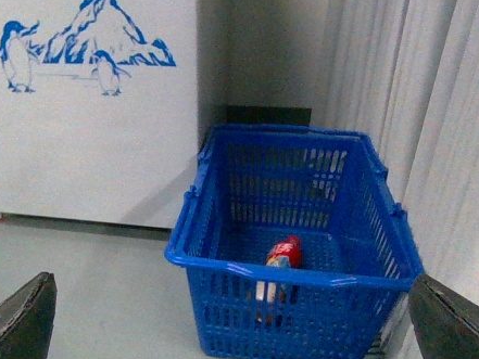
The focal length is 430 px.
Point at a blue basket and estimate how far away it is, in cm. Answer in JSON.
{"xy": [324, 334], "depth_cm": 62.9}
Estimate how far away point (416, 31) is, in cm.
56.5
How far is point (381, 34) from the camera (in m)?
0.722
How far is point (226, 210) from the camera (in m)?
0.914
